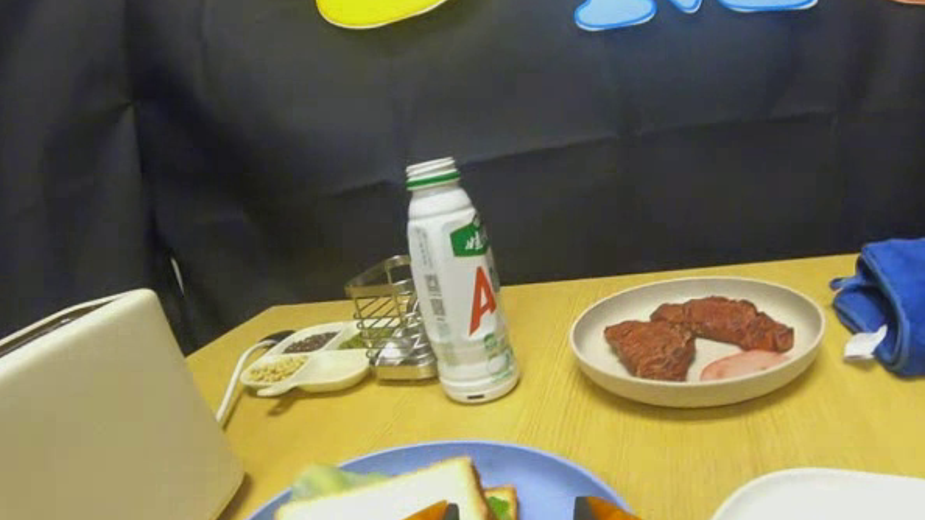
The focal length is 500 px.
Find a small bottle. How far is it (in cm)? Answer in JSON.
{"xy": [461, 310], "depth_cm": 35.9}
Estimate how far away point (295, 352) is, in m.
0.530
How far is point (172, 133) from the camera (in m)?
0.765
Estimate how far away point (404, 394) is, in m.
0.415
